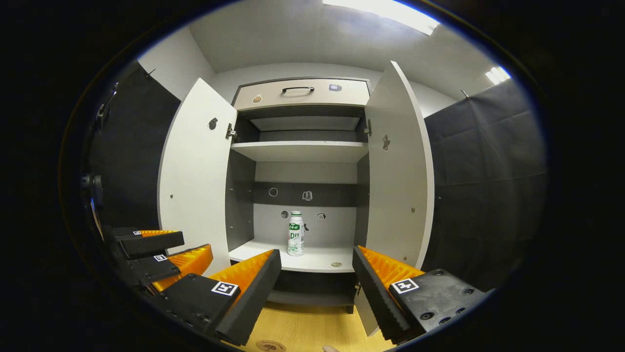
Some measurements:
**Question:** The spot at (213, 210) closer than the spot at (357, 165)? (yes/no)
**Answer:** Yes

**Question:** Give the depth of the spot at (319, 282) relative to the camera.
**Answer:** Roughly 58.8cm

**Question:** Distance of the spot at (340, 165) from the lens?
**Answer:** Roughly 68.6cm

**Question:** Looking at this photo, would you say the spot at (220, 224) is nearer to the camera than the spot at (271, 190)? (yes/no)
**Answer:** Yes

